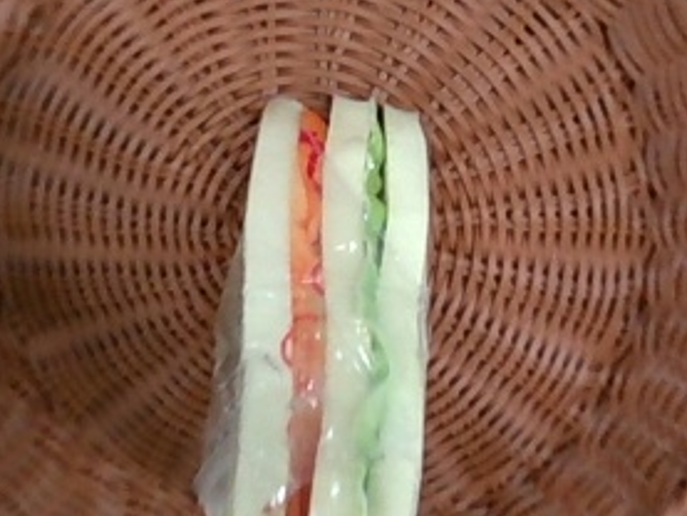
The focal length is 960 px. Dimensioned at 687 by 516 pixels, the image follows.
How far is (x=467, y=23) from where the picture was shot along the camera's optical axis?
0.291 m

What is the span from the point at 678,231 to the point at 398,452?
0.116m

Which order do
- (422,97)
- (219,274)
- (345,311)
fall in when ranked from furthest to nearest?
(219,274)
(422,97)
(345,311)

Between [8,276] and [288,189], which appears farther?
[8,276]

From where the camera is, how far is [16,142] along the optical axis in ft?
1.032

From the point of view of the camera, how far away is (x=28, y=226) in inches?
12.56

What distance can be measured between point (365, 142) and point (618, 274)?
9.3 cm

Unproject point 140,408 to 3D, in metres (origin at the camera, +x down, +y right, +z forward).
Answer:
(0.052, -0.070, 0.328)

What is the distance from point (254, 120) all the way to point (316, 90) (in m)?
0.022

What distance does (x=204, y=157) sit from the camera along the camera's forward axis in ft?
1.016

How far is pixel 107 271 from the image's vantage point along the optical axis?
0.321m

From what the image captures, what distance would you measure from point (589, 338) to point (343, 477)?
0.113m

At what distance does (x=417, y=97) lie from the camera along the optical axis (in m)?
0.295

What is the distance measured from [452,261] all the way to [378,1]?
0.268ft

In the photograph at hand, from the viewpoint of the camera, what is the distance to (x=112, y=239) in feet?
1.041

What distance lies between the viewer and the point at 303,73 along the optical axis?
0.299 meters

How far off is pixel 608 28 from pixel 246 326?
0.461 ft

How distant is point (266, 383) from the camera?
0.786 feet

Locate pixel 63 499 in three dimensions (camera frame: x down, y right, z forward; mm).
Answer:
(81, -94, 317)

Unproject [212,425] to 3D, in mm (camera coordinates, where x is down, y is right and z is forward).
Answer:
(50, -39, 284)

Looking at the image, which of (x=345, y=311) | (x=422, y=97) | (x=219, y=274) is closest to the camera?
(x=345, y=311)

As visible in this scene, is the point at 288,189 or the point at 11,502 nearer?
the point at 288,189
